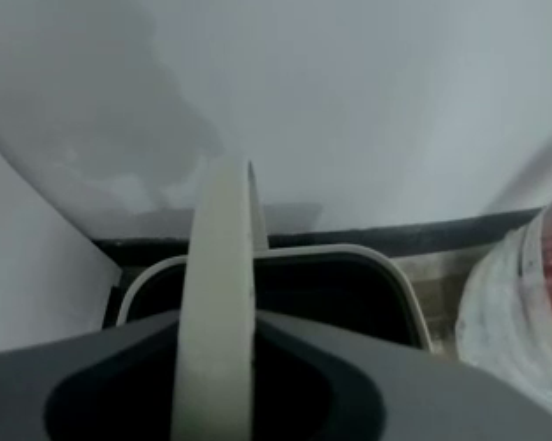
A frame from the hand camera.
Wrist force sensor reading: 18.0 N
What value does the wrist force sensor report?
18.0 N
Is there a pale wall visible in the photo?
Yes, a pale wall is visible in the photo.
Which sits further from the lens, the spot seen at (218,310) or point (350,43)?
Point (350,43).
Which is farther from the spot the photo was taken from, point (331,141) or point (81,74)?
Point (331,141).
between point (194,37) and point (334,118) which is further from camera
Point (334,118).
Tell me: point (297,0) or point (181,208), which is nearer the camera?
Point (297,0).
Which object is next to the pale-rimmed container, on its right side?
A whitish object with a reddish part is to the right of the container.
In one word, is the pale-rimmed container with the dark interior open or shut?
Open
